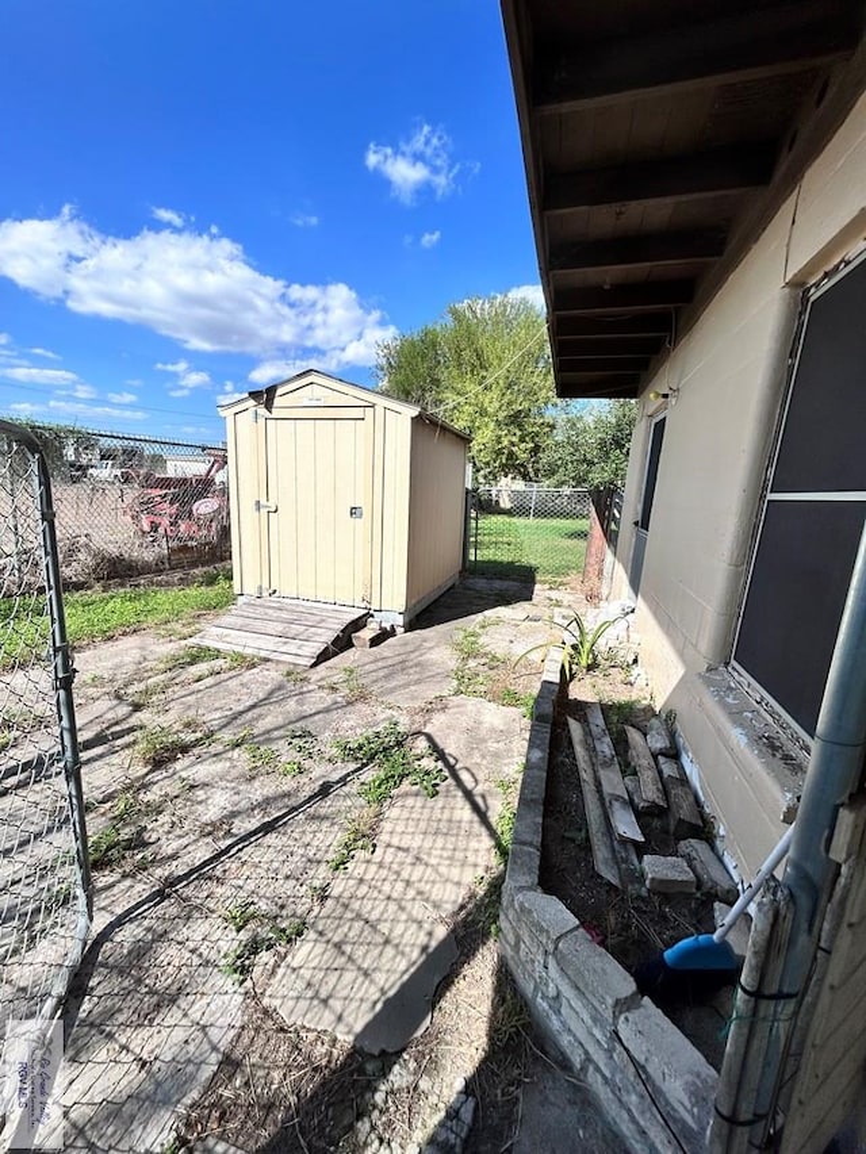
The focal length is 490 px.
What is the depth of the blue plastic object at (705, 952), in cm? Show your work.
Opposite edges: (662, 957), (738, 958)
True size ≈ 21.9 cm
Size in pixels = √((738 - 662)² + (958 - 957)²) = 76 px
Distance from the camera = focal length × true size / size in pixels = 490 × 21.9 / 76 = 141.2 cm
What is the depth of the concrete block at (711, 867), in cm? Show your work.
Opposite edges: (687, 838), (732, 903)
True size ≈ 31.1 cm
Size in pixels = √((732 - 687)² + (903 - 838)²) = 79 px
Distance from the camera = focal length × true size / size in pixels = 490 × 31.1 / 79 = 192.9 cm
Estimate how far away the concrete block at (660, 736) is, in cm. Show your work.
Opposite edges: (654, 716), (665, 756)
True size ≈ 23.6 cm
Size in pixels = √((665 - 654)² + (756 - 716)²) = 41 px
Distance from the camera = focal length × true size / size in pixels = 490 × 23.6 / 41 = 282.0 cm
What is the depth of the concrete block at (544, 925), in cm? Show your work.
Opposite edges: (518, 894), (560, 941)
True size ≈ 20.1 cm
Size in pixels = √((560 - 518)² + (941 - 894)²) = 63 px
Distance from the camera = focal length × true size / size in pixels = 490 × 20.1 / 63 = 156.3 cm
